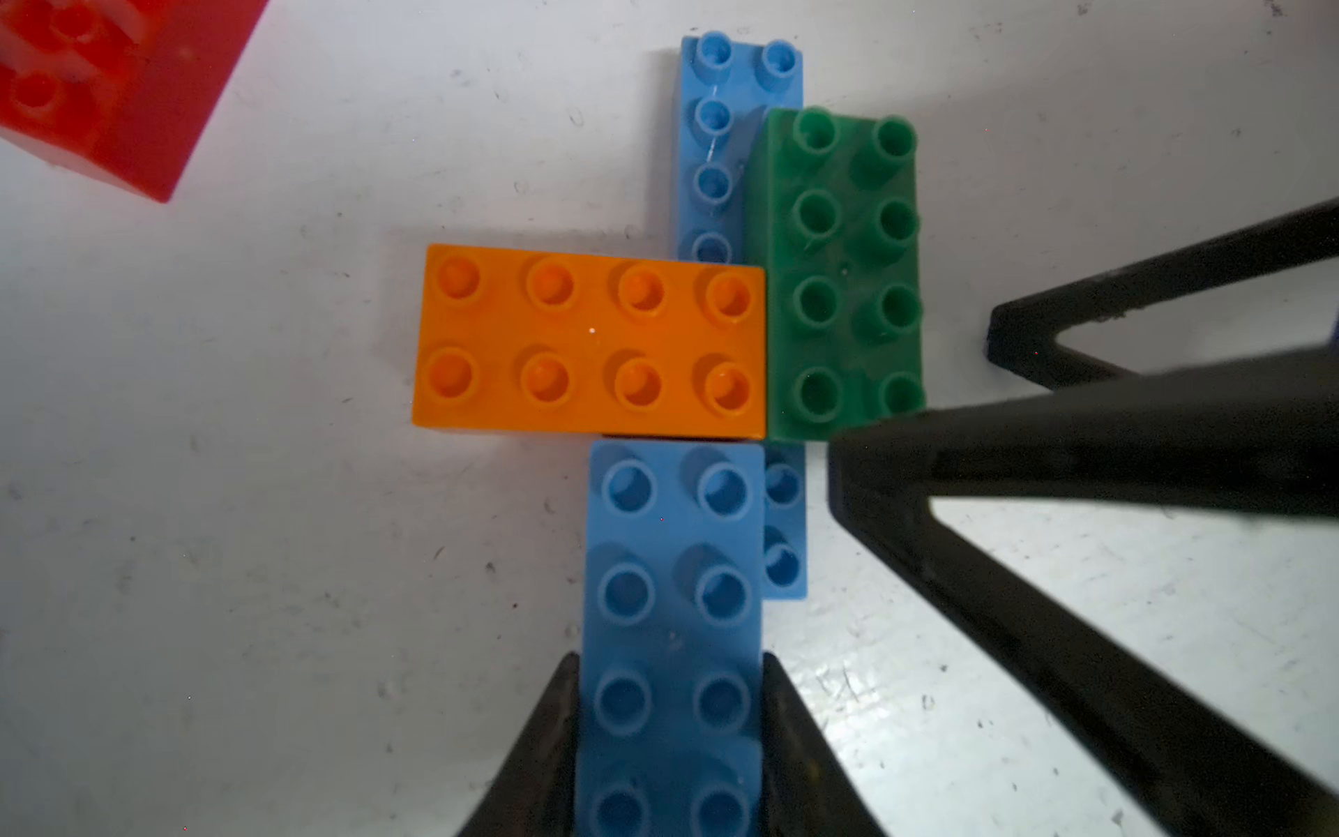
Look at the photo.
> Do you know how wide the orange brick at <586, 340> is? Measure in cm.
It's about 3.2 centimetres across.
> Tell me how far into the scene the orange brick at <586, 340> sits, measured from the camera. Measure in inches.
Approximately 3.5 inches.
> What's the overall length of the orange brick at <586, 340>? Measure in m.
Approximately 0.065 metres.
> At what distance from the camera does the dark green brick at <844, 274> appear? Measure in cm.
About 9.2 centimetres from the camera.
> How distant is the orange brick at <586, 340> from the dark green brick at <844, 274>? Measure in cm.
Roughly 5.2 centimetres.
